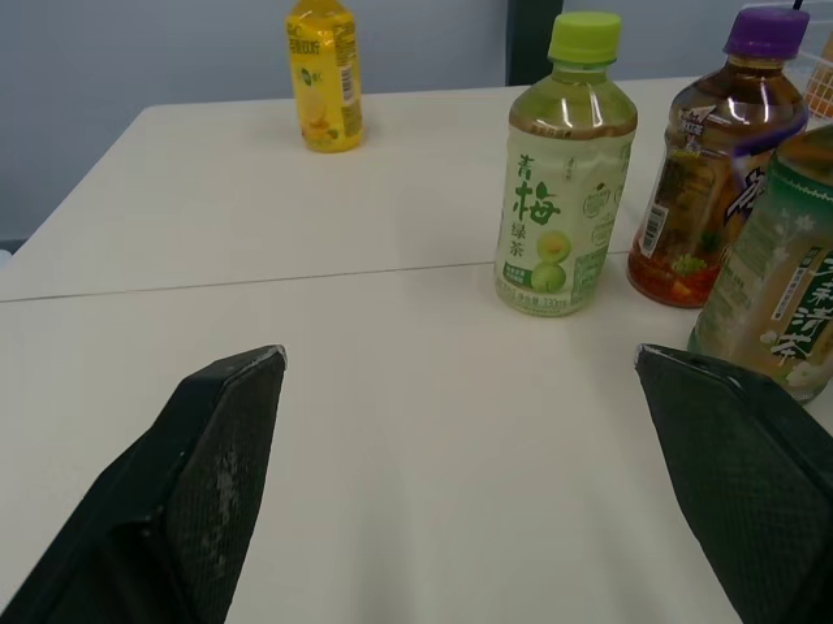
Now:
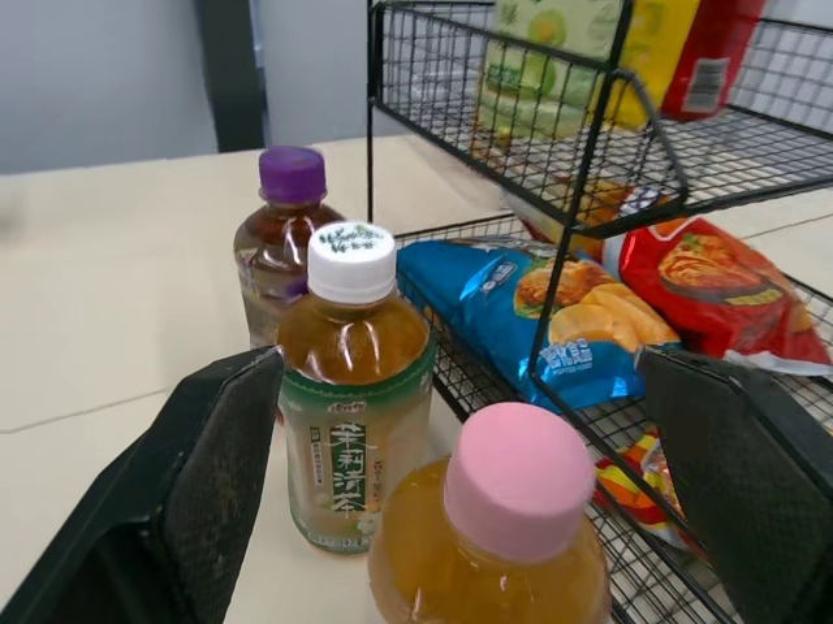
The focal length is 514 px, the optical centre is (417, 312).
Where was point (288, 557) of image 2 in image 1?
hidden
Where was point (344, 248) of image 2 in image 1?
out of view
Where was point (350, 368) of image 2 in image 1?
out of view
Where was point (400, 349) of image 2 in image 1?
out of view
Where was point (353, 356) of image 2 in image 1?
out of view
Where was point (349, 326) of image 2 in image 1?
out of view
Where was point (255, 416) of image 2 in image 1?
on the gripper
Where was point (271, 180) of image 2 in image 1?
[753, 32]
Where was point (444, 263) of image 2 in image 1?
out of view
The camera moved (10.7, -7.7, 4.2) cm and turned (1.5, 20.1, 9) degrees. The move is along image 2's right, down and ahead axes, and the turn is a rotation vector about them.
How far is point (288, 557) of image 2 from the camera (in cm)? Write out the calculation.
Same point in image 1: hidden, so can't triangulate
Depth by eye ≈ 21.8 cm
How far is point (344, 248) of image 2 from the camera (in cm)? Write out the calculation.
Same point in image 1: out of view, so can't triangulate
Depth by eye ≈ 16.5 cm
